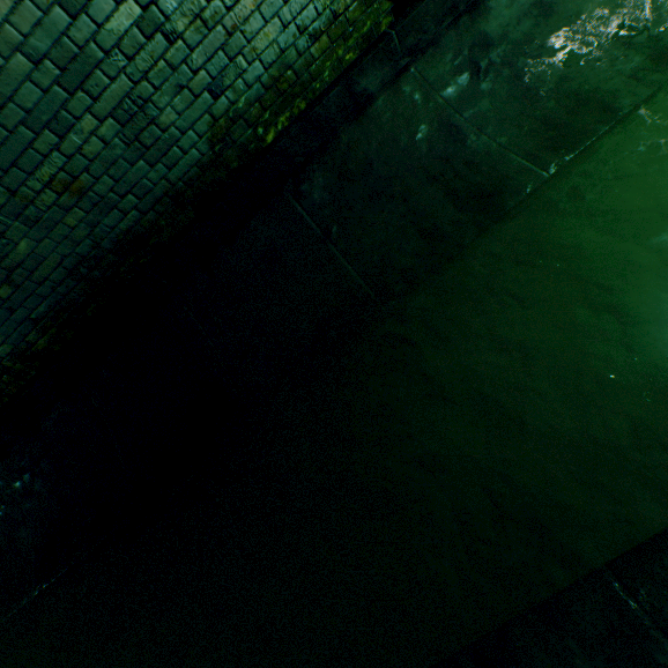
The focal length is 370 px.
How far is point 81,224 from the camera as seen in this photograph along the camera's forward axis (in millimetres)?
2614

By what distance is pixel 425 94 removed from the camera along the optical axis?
2774 mm

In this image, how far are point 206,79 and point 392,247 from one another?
63.8 inches

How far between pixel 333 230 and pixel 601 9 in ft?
7.24

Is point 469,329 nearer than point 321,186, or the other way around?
point 469,329

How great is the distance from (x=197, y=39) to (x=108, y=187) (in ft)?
3.59

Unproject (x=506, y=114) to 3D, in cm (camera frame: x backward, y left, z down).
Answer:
(-259, -116, -147)

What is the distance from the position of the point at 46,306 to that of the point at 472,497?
3334 mm

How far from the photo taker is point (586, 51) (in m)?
2.51

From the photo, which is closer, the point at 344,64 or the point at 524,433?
the point at 524,433

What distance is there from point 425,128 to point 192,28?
1.62 m

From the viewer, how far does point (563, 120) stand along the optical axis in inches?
95.2

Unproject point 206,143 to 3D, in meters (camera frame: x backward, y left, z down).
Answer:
(-2.66, 0.91, -1.35)

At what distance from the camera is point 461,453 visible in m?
2.02

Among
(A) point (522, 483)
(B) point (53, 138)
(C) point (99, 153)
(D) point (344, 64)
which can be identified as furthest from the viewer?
(D) point (344, 64)

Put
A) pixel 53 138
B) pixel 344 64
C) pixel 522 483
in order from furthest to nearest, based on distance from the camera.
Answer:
1. pixel 344 64
2. pixel 53 138
3. pixel 522 483

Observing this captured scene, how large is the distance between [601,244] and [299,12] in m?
2.32

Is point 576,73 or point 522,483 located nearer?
point 522,483

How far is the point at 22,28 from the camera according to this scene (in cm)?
189

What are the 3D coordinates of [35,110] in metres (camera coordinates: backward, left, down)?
(-2.11, 1.72, -1.28)

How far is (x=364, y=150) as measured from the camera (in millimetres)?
2845

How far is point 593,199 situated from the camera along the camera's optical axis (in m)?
2.27

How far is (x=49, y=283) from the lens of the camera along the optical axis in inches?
109
